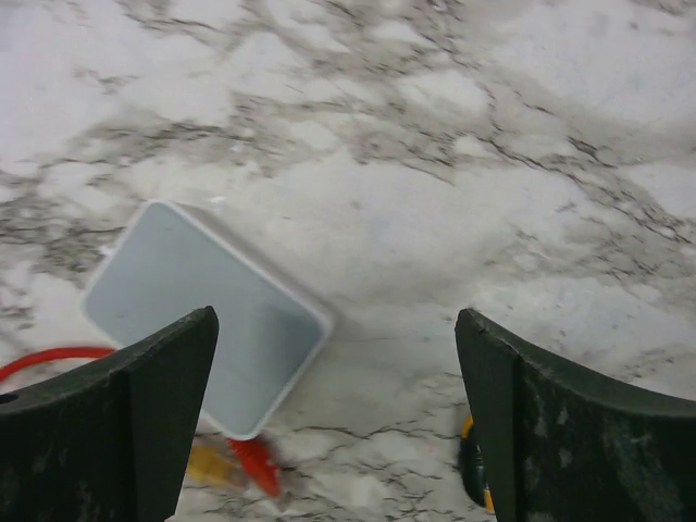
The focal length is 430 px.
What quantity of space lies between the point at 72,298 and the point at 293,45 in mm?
171

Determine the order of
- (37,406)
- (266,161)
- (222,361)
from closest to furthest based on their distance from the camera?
(37,406), (222,361), (266,161)

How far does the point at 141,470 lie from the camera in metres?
0.096

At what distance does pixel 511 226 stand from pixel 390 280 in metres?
0.061

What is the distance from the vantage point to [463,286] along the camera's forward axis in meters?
0.200

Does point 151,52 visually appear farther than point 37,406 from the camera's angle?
Yes

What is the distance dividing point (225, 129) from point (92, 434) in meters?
0.166

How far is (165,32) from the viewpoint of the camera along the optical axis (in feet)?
0.703

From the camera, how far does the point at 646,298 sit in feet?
0.632

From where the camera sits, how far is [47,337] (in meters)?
0.220

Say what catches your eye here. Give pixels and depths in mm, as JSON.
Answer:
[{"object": "grey-white rounded box", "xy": [234, 339], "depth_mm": 188}]

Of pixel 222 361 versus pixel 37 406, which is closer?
pixel 37 406

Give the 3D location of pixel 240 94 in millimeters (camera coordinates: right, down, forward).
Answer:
(-55, -84, 211)

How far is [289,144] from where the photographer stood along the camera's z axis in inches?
8.20

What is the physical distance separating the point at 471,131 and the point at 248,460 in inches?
7.40

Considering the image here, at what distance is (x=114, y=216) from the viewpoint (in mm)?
217

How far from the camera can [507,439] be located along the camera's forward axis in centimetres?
10.0

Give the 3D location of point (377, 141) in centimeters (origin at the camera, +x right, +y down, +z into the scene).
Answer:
(1.3, -5.8, 20.4)
